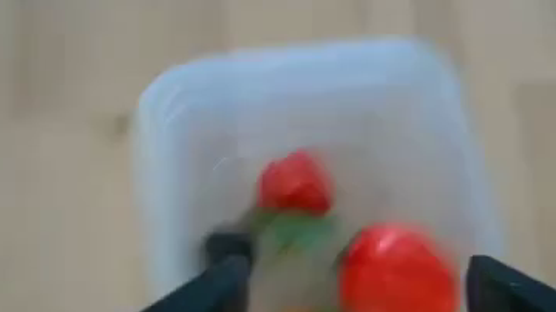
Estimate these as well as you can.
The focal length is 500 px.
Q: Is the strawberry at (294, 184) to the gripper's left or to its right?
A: left
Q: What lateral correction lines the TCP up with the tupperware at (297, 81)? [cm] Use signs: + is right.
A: -2
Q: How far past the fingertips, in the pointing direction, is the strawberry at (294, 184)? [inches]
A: 3
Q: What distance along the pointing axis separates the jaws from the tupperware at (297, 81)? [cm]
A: 15
